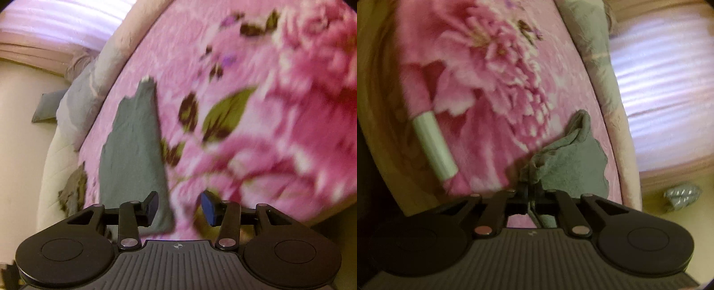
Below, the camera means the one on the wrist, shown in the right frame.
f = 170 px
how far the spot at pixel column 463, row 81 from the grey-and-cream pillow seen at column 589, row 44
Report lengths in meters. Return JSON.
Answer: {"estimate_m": 0.70}
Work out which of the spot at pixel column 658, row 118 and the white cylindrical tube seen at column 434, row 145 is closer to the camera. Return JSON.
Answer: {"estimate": "white cylindrical tube seen at column 434, row 145"}
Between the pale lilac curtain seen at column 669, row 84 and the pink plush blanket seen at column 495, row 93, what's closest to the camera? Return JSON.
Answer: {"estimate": "pink plush blanket"}
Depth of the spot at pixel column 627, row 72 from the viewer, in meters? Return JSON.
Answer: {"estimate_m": 1.52}
